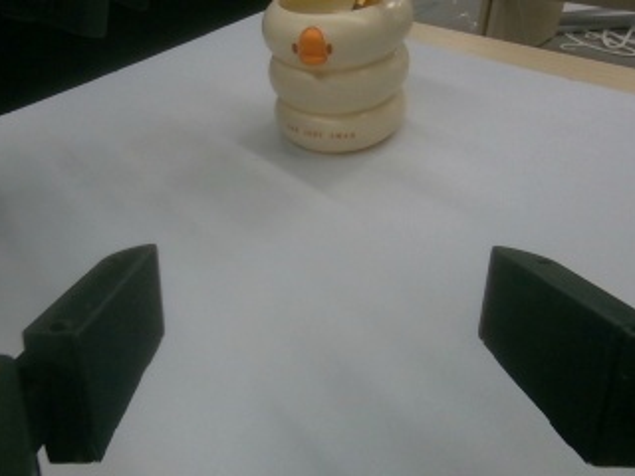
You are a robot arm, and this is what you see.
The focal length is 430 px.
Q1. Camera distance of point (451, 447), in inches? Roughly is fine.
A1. approximately 7 inches

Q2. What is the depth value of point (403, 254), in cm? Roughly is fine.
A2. approximately 25 centimeters

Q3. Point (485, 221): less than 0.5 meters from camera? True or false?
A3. true

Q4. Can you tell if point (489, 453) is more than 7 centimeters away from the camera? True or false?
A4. true

